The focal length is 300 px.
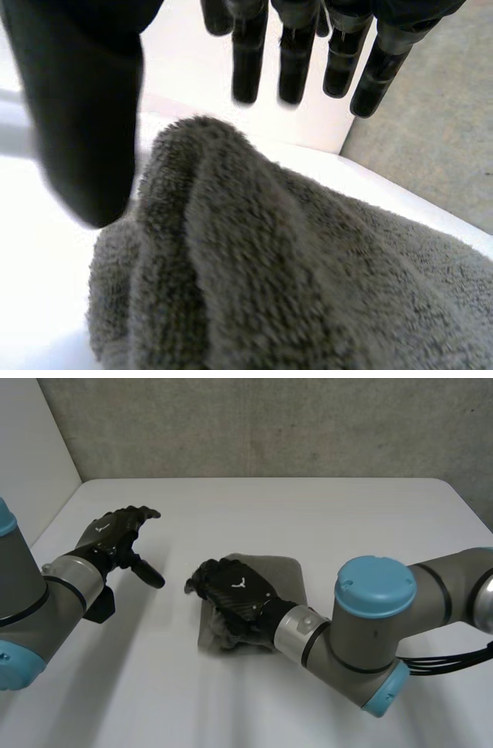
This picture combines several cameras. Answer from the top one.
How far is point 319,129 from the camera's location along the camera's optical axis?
810 mm

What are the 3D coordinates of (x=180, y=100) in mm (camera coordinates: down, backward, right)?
(-158, -587, -122)

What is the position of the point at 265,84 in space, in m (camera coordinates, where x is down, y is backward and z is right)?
(-0.215, -0.665, 0.047)

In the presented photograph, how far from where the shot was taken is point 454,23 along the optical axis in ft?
2.161

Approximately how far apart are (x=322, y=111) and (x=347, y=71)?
2.061 feet

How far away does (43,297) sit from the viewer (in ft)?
0.476

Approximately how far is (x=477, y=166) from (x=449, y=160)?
0.053m

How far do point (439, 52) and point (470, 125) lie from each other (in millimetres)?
192

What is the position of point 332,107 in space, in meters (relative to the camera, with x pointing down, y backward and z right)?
(-0.197, -0.798, 0.233)

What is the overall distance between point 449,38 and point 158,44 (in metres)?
0.623

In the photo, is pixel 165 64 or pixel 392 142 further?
pixel 392 142

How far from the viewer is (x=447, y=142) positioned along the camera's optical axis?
2.108ft

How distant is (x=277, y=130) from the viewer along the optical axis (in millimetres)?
742

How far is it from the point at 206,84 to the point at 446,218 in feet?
1.728

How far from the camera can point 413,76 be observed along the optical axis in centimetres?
72.7

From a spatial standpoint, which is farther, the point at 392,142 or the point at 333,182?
the point at 392,142

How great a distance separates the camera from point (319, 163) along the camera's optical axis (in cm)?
64.5

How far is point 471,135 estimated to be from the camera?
1.984 feet

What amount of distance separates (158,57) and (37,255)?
450mm

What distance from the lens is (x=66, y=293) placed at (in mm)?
151

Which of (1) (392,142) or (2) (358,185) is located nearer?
(2) (358,185)
